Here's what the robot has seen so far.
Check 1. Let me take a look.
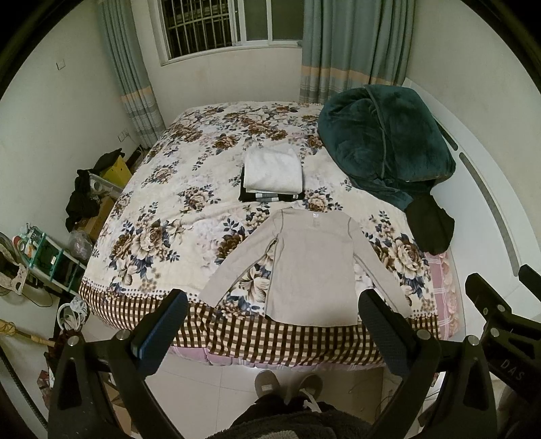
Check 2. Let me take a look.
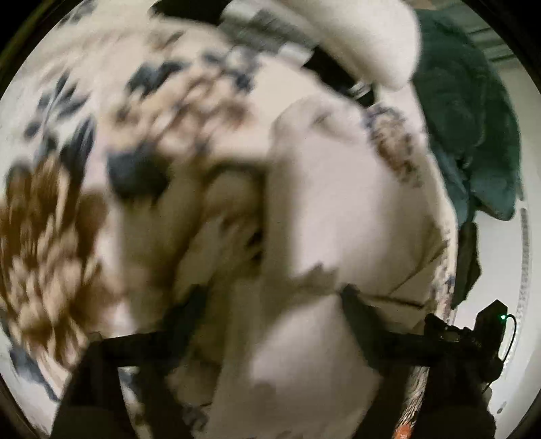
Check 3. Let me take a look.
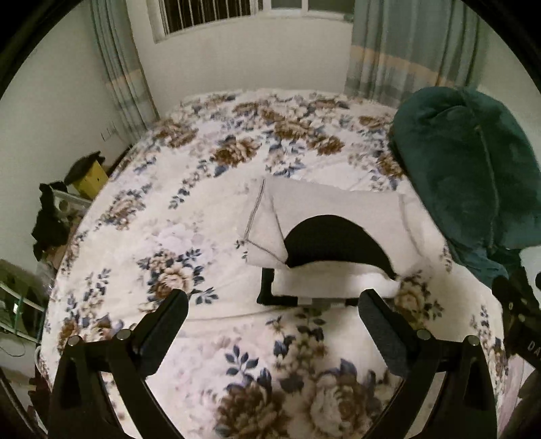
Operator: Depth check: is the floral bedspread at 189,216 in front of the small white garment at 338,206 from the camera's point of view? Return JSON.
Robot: {"value": false}
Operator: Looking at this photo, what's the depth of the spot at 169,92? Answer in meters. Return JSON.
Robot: {"value_m": 1.123}
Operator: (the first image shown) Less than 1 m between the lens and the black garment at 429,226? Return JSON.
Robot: {"value": true}
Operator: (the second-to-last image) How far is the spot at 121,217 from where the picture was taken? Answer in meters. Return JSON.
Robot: {"value_m": 0.095}
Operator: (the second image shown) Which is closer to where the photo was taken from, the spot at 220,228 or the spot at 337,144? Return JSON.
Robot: {"value": "spot at 220,228"}
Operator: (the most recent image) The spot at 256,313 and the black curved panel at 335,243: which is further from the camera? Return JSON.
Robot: {"value": "spot at 256,313"}
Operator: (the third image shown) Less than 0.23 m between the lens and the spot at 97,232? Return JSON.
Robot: {"value": false}
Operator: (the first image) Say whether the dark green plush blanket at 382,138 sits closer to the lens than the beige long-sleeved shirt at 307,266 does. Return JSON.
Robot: {"value": false}
